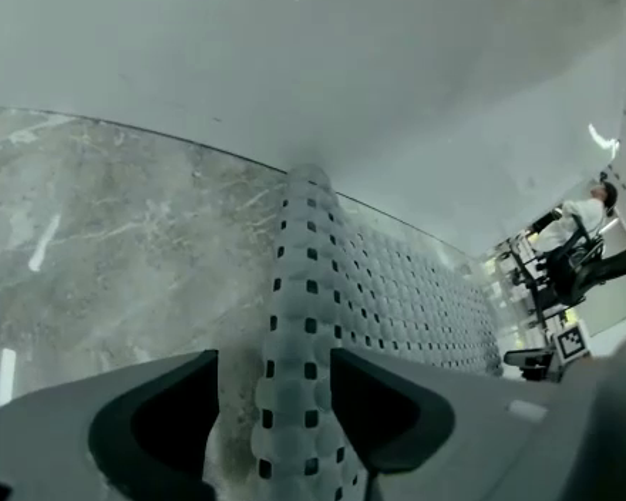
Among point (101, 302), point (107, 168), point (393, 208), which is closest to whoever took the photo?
point (101, 302)

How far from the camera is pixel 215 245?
6.49 inches

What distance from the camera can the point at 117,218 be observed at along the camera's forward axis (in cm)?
12.1

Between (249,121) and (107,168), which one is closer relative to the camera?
(107,168)

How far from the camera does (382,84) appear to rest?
7.61 inches

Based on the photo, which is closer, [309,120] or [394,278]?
[309,120]

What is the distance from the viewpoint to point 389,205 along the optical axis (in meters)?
0.38

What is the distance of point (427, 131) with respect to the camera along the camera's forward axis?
10.00 inches

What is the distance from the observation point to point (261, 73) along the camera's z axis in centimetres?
16.2

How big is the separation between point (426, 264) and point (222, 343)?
0.39 metres

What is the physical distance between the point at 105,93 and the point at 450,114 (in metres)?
0.39

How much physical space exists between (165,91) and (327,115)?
0.562 feet

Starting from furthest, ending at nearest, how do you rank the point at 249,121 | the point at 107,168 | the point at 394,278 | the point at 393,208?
the point at 393,208
the point at 394,278
the point at 249,121
the point at 107,168

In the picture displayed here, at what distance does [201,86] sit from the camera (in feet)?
0.51

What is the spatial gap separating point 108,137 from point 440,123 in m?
0.39

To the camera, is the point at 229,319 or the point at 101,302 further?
the point at 229,319

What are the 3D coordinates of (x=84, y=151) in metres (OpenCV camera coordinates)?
(-0.204, -0.093, 0.118)

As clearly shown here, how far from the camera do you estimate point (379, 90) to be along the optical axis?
0.20m

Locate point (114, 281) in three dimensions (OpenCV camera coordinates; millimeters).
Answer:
(-129, 21, 104)

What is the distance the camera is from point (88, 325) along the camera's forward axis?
0.08 meters

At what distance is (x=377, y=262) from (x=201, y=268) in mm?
228

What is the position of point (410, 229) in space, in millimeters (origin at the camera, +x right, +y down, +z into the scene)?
(204, -42, 442)

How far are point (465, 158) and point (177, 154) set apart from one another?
408 mm
